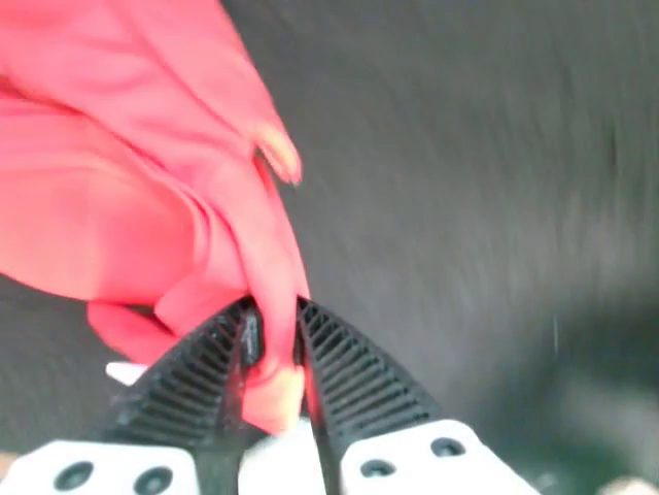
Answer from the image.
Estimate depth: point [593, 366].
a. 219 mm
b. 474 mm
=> a
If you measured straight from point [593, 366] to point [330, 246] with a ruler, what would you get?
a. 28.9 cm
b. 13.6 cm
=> b
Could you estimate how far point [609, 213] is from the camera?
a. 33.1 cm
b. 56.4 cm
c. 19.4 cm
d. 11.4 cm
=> c
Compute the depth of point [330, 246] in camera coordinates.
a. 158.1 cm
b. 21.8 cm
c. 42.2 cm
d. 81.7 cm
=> b
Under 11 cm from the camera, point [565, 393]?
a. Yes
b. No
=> b
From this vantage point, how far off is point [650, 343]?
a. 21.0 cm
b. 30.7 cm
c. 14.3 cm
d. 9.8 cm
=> a
